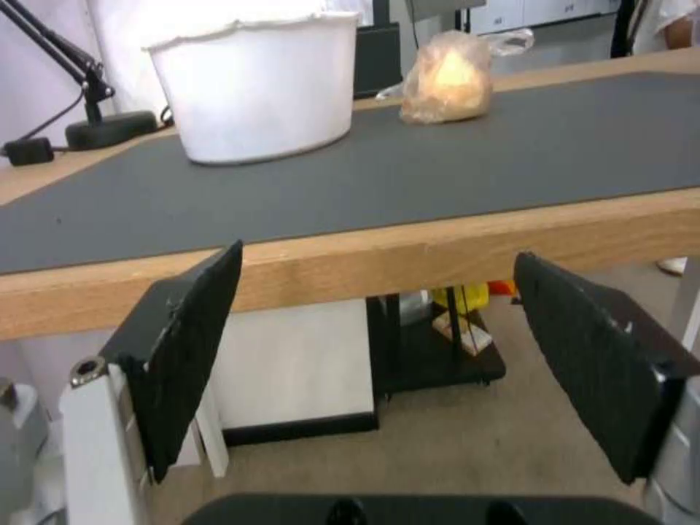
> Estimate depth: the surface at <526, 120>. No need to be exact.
approx. 0.38 m
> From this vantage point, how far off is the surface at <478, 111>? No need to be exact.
approx. 0.40 m
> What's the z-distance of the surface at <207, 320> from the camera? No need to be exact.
approx. 0.11 m
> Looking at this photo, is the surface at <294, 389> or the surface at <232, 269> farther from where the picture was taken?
the surface at <294, 389>
